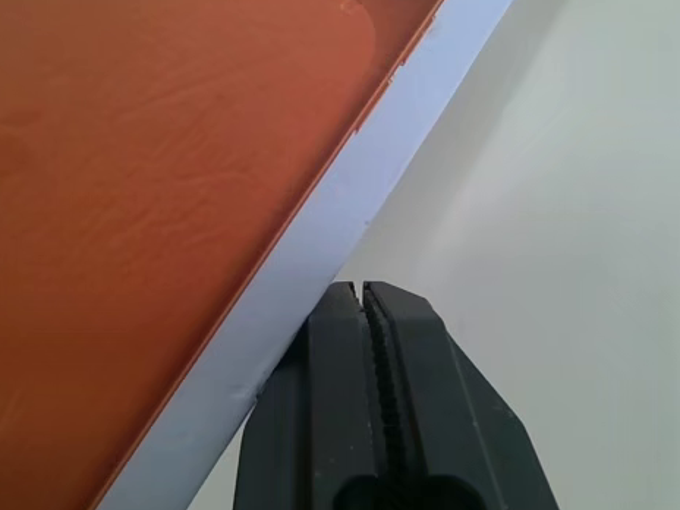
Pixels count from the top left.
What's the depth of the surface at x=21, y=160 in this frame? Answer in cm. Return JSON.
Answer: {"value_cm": 8}
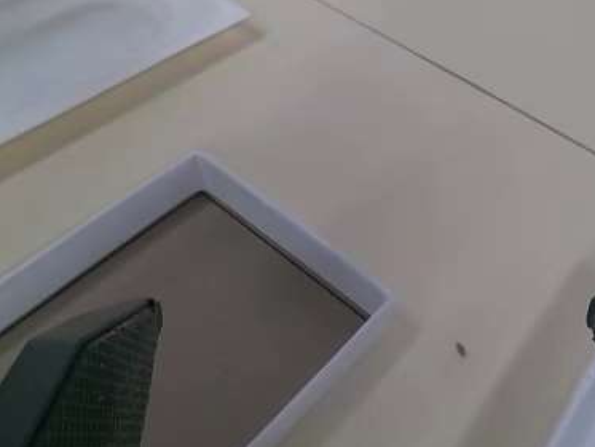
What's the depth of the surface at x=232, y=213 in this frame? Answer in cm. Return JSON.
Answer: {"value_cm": 24}
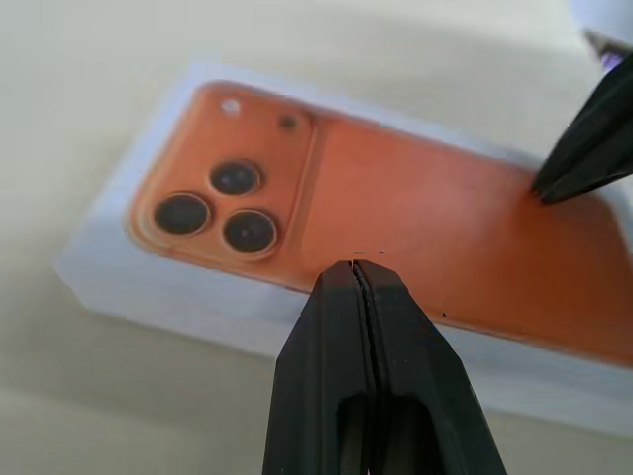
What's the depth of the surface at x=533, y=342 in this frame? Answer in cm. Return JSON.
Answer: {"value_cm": 10}
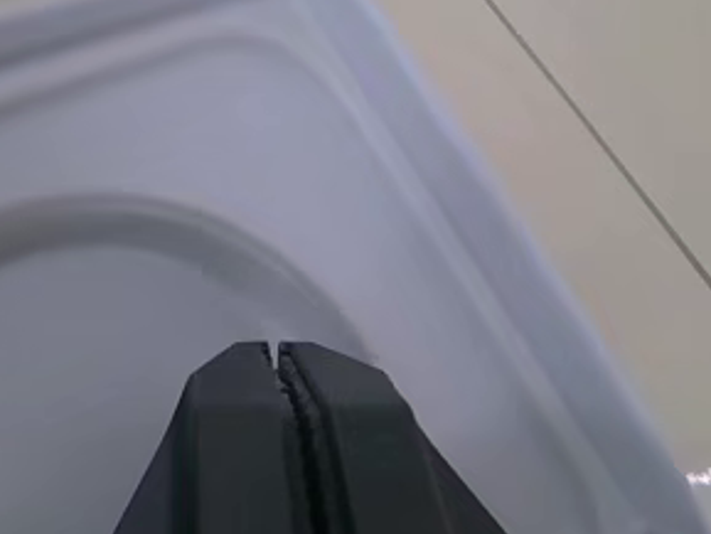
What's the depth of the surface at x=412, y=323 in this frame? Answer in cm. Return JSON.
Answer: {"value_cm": 13}
